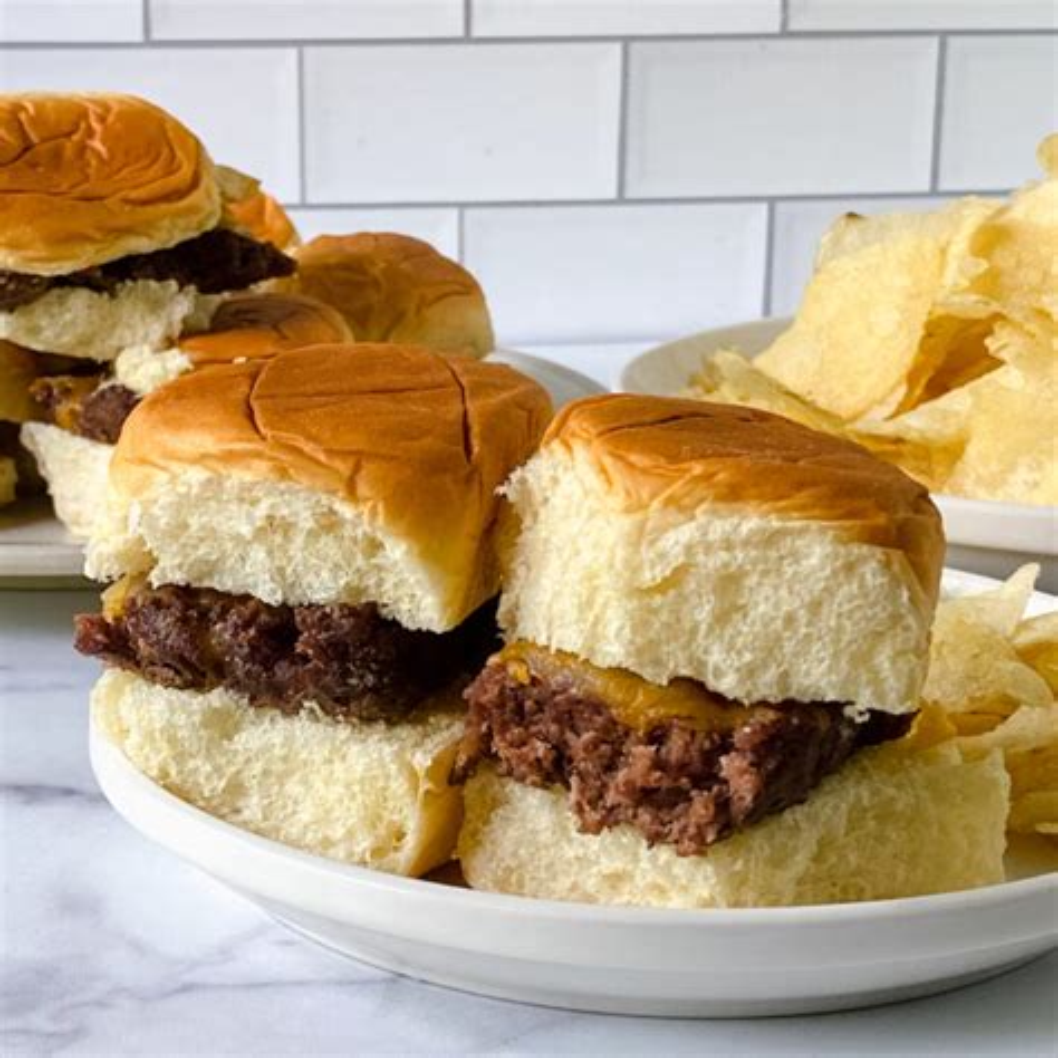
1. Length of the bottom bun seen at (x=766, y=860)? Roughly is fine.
Roughly 8 cm at its longest.
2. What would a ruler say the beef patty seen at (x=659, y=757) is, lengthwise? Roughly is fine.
Best guess, 6 cm.
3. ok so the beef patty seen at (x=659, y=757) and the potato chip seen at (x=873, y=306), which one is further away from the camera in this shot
The potato chip, I'd say.
